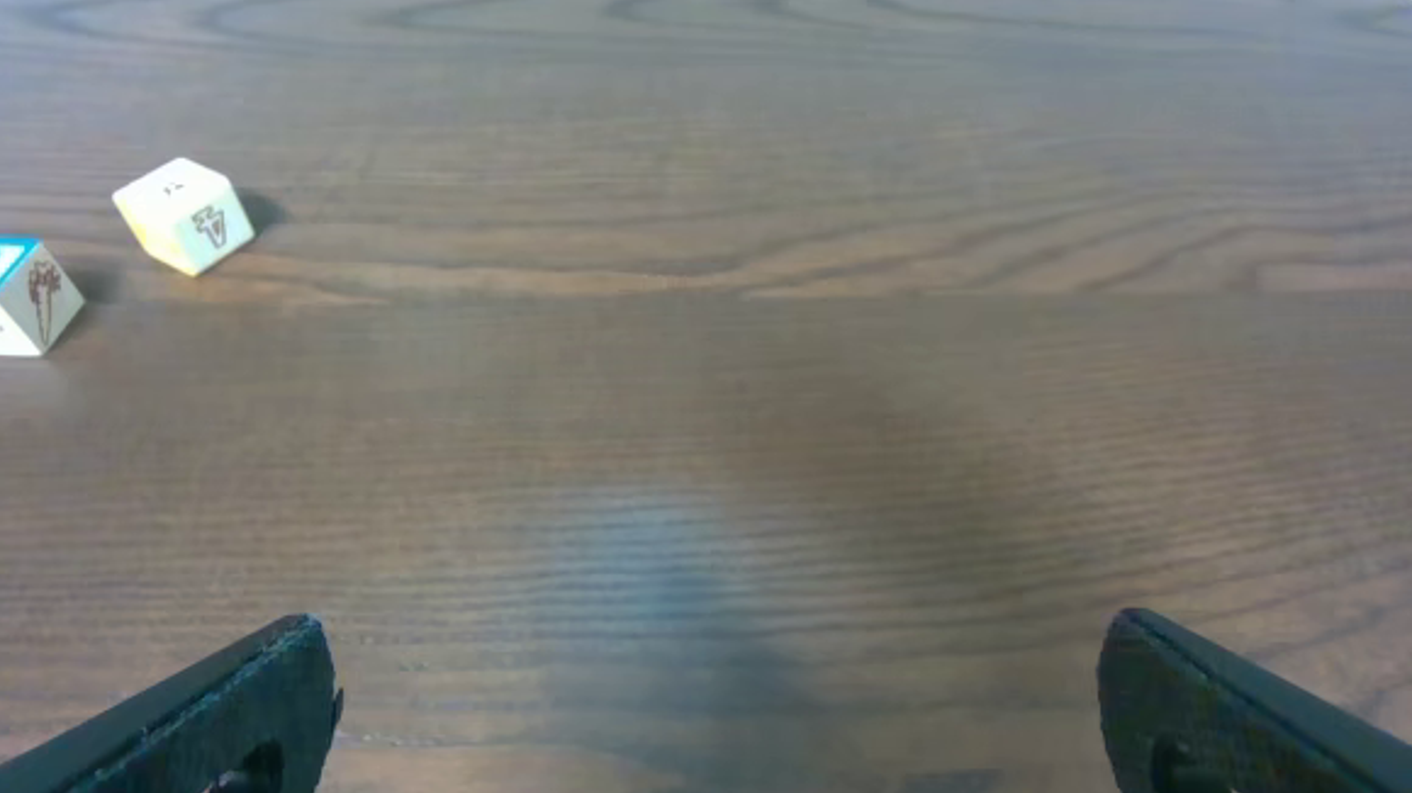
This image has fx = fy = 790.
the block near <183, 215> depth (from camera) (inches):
12
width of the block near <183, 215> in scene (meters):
0.04
